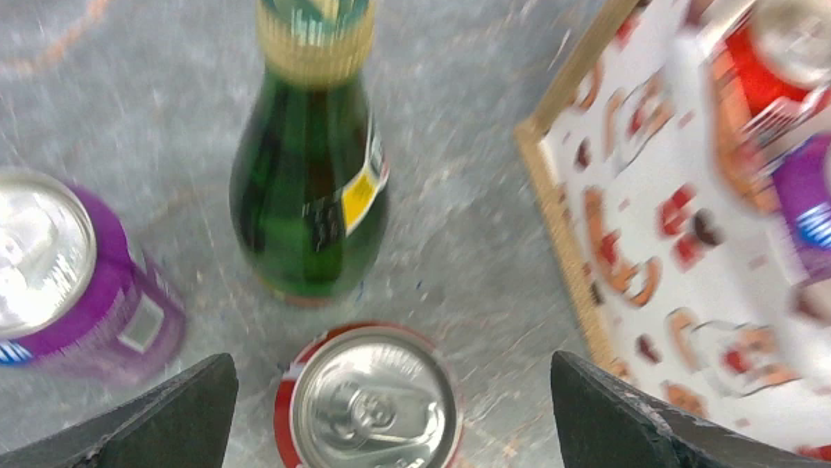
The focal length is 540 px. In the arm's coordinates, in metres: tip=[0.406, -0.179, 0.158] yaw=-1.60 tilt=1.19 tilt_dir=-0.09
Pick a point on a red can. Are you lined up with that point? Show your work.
Red can: at (368, 421)
Going straight down, the gripper lands at: (379, 379)
Offset right in the picture ≈ -0.004 m
Offset up in the picture ≈ -0.013 m
Picture right, in the arm's axes = (cos(yaw), sin(yaw)) = (cos(-1.60), sin(-1.60)) = (-0.029, -1.000)
Picture up, in the arm's axes = (-sin(yaw), cos(yaw)) = (1.000, -0.029)
Move = offset right * picture right + offset up * picture up = -0.004 * (-0.029, -1.000) + (-0.013) * (1.000, -0.029) = (-0.013, 0.004) m
Goal = tip + move = (0.406, -0.179) + (-0.013, 0.004) = (0.393, -0.175) m
Distance to move = sqrt((-0.013)^2 + 0.004^2) = 0.014 m
Lined up (within 0.02 m)? 0.014 < 0.02, so yes
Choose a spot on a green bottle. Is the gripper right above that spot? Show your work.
Green bottle: at (310, 177)
Going straight down, the gripper lands at: (379, 379)
Offset right in the picture ≈ -0.025 m
Offset up in the picture ≈ 0.059 m
Picture right, in the arm's axes = (cos(yaw), sin(yaw)) = (cos(-1.60), sin(-1.60)) = (-0.029, -1.000)
Picture up, in the arm's axes = (-sin(yaw), cos(yaw)) = (1.000, -0.029)
Move = offset right * picture right + offset up * picture up = -0.025 * (-0.029, -1.000) + 0.059 * (1.000, -0.029) = (0.060, 0.023) m
Goal = tip + move = (0.406, -0.179) + (0.060, 0.023) = (0.466, -0.156) m
Distance to move = sqrt(0.060^2 + 0.023^2) = 0.064 m
Lined up (within 0.02 m)? 0.064 >= 0.02, so no
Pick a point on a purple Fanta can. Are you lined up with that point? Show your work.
Purple Fanta can: at (53, 292)
Going straight down, the gripper lands at: (379, 379)
Offset right in the picture ≈ -0.102 m
Offset up in the picture ≈ 0.025 m
Picture right, in the arm's axes = (cos(yaw), sin(yaw)) = (cos(-1.60), sin(-1.60)) = (-0.029, -1.000)
Picture up, in the arm's axes = (-sin(yaw), cos(yaw)) = (1.000, -0.029)
Move = offset right * picture right + offset up * picture up = -0.102 * (-0.029, -1.000) + 0.025 * (1.000, -0.029) = (0.028, 0.101) m
Goal = tip + move = (0.406, -0.179) + (0.028, 0.101) = (0.434, -0.078) m
Distance to move = sqrt(0.028^2 + 0.101^2) = 0.105 m
Lined up (within 0.02 m)? 0.105 >= 0.02, so no
